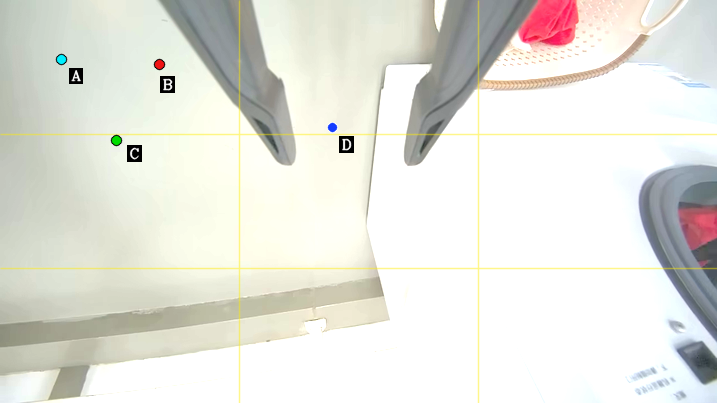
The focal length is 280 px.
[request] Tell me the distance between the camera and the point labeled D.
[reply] approximately 52.3cm
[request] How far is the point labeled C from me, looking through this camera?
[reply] approximately 45.5cm
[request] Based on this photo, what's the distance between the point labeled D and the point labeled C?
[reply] approximately 37.3cm
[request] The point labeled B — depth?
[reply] approximately 38.8cm
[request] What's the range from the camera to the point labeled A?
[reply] approximately 35.3cm
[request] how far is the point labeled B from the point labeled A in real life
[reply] approximately 12.5cm
